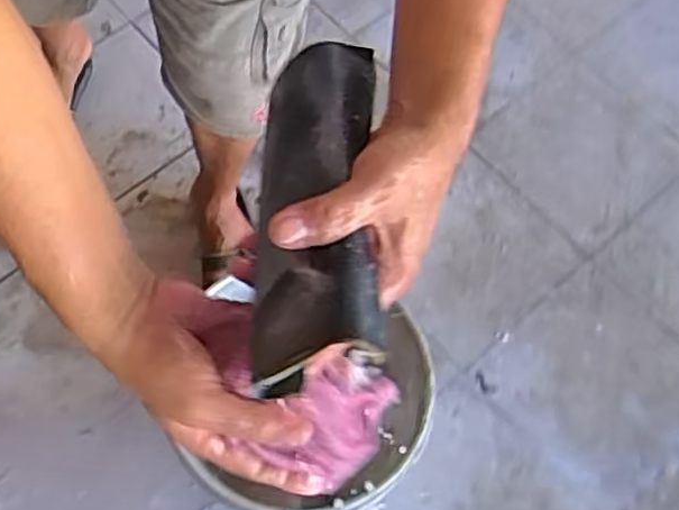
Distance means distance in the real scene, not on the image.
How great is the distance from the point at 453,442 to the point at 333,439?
0.729 meters

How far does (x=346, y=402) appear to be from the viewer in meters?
0.501

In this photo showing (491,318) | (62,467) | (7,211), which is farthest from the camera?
(491,318)

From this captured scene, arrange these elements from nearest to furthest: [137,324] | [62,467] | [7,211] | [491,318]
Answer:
1. [7,211]
2. [137,324]
3. [62,467]
4. [491,318]

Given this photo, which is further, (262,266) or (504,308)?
(504,308)

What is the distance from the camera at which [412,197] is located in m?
0.417

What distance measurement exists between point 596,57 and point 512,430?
29.48 inches

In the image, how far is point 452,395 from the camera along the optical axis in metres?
1.184

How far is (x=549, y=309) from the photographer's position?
4.126ft

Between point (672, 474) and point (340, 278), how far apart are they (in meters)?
0.974

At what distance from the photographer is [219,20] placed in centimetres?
72.3

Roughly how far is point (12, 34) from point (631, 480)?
1087mm

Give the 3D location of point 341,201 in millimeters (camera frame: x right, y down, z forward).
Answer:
(1, -28, 393)

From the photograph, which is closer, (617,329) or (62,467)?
(62,467)

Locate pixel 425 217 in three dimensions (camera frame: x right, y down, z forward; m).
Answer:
(0.048, -0.021, 0.428)

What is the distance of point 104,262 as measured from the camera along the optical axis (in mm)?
420

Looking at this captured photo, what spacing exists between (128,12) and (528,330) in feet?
3.008

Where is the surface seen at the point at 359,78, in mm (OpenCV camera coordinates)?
(13, -115, 493)

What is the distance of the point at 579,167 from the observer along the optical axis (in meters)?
1.369

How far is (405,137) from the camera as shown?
0.430 meters

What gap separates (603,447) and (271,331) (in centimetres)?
91.6

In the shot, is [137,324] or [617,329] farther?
[617,329]

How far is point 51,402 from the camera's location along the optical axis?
1.149 m
